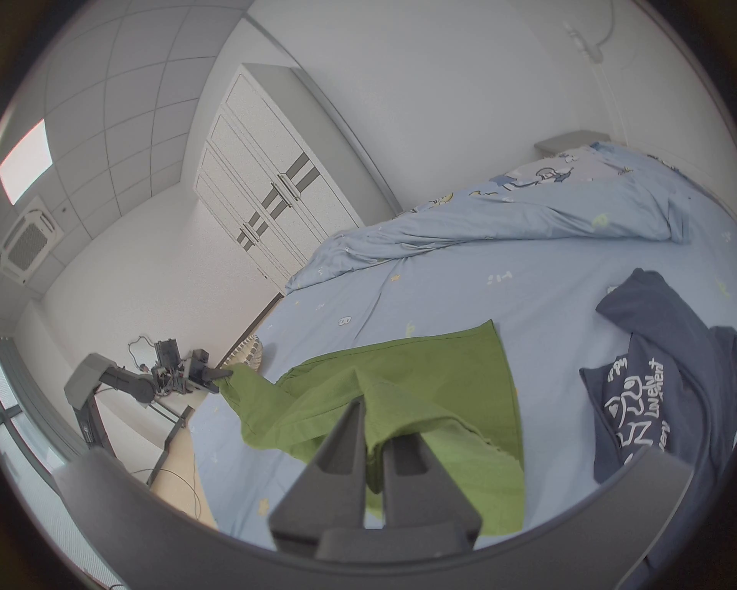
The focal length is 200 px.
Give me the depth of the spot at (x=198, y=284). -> 2.38 meters
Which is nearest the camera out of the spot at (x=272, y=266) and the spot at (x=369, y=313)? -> the spot at (x=369, y=313)
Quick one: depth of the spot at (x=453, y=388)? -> 0.24 meters
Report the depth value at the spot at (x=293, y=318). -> 0.85 meters
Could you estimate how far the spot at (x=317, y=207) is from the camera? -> 1.34 meters
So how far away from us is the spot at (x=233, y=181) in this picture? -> 1.40 meters
